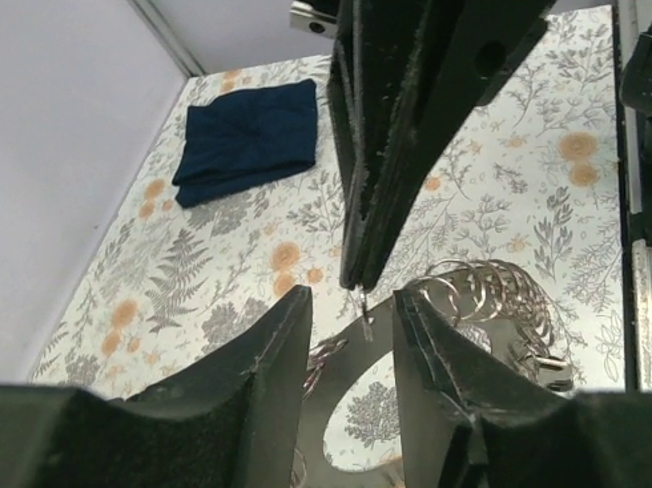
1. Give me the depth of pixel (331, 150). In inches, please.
28in
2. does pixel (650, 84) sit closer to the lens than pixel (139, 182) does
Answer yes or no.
yes
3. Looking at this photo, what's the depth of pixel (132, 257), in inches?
30in
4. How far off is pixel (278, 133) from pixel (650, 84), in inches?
18in
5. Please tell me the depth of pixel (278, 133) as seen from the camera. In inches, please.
28in
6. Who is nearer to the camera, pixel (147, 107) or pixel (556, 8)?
pixel (556, 8)
